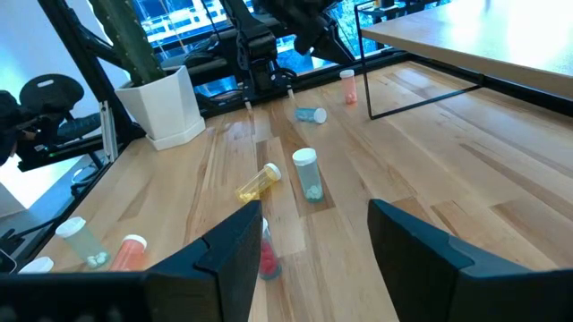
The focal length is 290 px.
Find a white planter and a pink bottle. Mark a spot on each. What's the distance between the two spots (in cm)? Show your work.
White planter: pixel (159, 102), depth ≈ 55.5 cm
Pink bottle: pixel (346, 74), depth ≈ 58.1 cm
Difference across the image ≈ 36.9 cm
Depth difference = 58.1 - 55.5 = 2.6 cm
Total distance = √(difference across the image² + depth difference²) = √(36.9² + 2.6²) = 37.0 cm
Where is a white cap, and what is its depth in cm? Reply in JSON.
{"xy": [74, 224], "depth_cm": 31.9}
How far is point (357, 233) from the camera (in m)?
0.285
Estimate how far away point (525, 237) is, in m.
0.237
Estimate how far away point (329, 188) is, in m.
0.358
